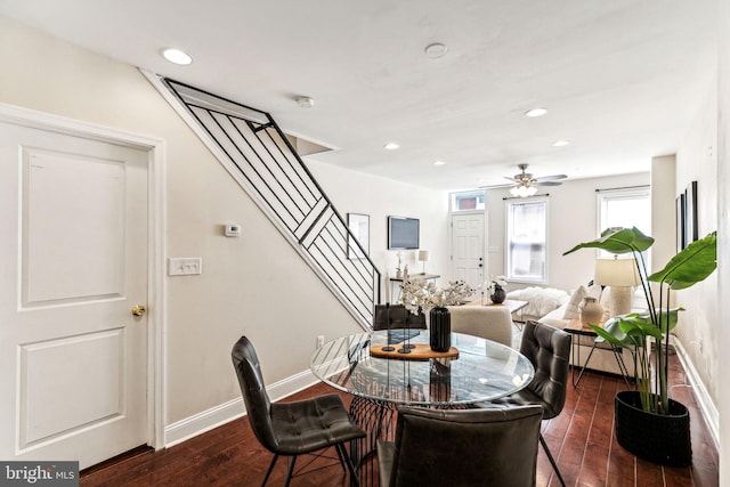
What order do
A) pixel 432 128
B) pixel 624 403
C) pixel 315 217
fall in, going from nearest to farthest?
pixel 624 403 → pixel 432 128 → pixel 315 217

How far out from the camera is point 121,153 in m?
2.29

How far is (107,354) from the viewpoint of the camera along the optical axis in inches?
88.7

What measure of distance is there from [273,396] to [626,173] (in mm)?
6420

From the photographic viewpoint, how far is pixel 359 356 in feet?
7.51

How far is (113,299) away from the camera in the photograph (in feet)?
7.47

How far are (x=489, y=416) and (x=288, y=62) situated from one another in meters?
2.20

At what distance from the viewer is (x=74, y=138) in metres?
2.09

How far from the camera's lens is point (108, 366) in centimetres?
226

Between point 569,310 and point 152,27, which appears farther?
point 569,310

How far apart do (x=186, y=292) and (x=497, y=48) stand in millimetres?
2575

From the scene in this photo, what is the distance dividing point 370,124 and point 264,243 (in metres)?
1.52

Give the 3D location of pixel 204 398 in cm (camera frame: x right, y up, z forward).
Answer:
(-120, -116, 265)

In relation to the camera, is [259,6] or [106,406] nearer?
[259,6]

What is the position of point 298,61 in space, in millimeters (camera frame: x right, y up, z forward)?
(-418, 1142, 2209)

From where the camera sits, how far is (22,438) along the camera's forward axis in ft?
6.39

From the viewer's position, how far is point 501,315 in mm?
3383

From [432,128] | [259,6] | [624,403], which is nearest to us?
[259,6]

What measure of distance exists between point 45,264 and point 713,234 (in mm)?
3728

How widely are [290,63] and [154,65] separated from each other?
0.86m

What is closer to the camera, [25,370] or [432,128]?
[25,370]

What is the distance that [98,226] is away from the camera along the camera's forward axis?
7.23 feet

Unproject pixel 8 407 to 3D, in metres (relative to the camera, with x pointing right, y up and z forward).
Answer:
(-1.91, -0.88, 1.89)
